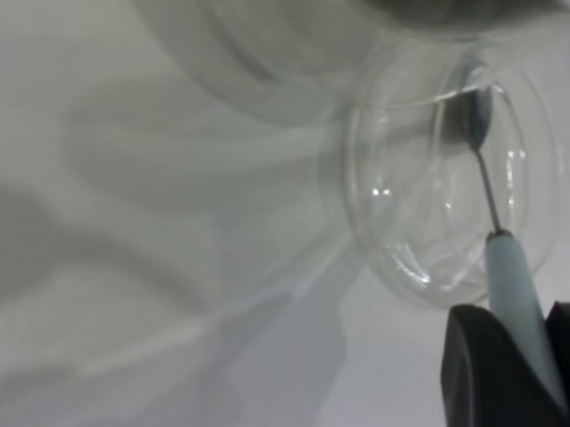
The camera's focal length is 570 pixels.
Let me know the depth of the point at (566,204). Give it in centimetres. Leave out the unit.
26.3
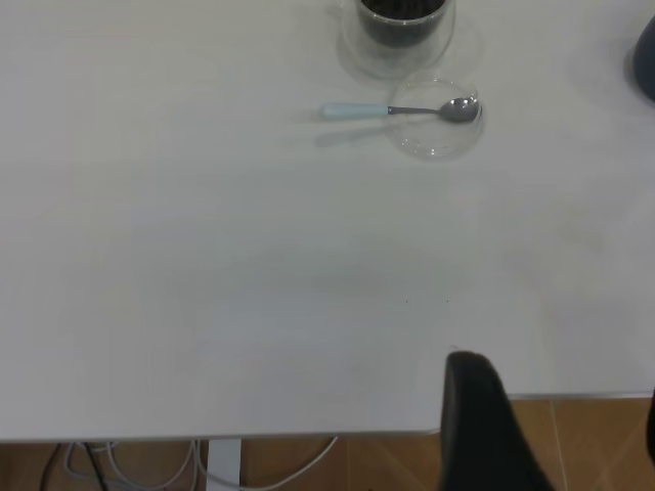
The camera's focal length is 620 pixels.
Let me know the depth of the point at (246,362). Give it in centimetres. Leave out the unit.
47.5
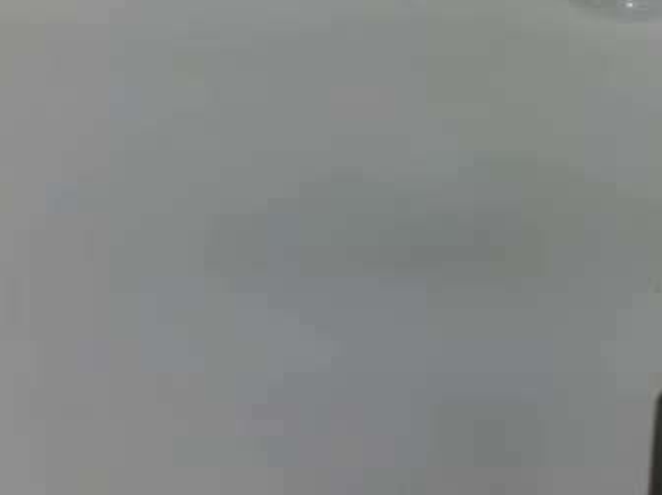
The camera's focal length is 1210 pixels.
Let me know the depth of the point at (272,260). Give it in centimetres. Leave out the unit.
50.6
